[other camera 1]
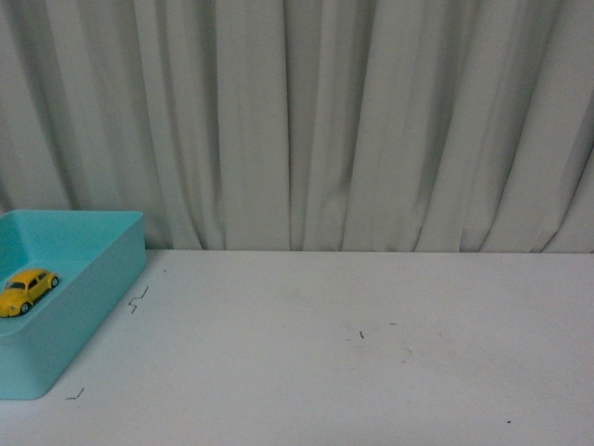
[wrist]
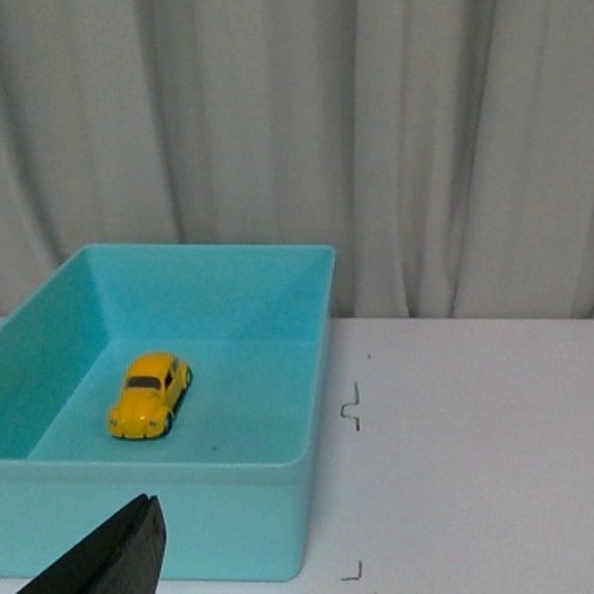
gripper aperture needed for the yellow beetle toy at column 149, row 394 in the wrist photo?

about 4.6cm

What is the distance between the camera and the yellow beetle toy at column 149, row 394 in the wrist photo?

about 51.6cm

